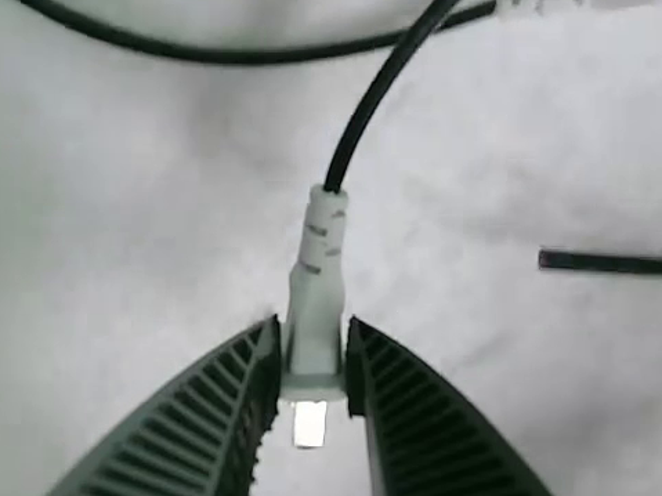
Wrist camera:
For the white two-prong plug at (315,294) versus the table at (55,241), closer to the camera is the white two-prong plug.
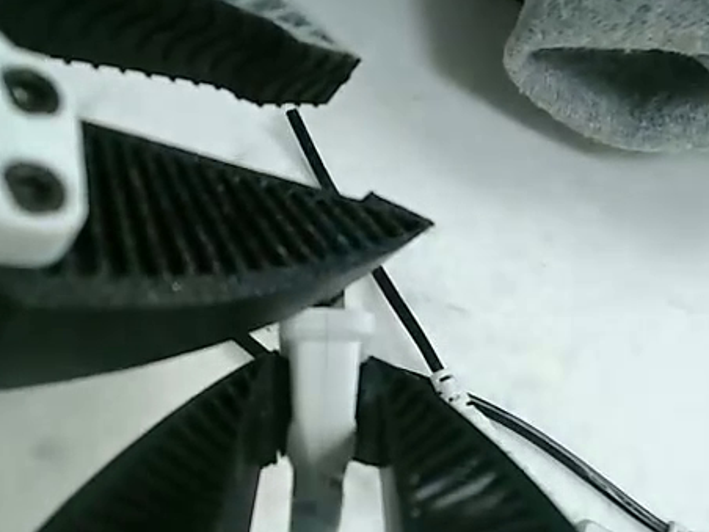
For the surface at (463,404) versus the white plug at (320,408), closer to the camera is the white plug at (320,408).
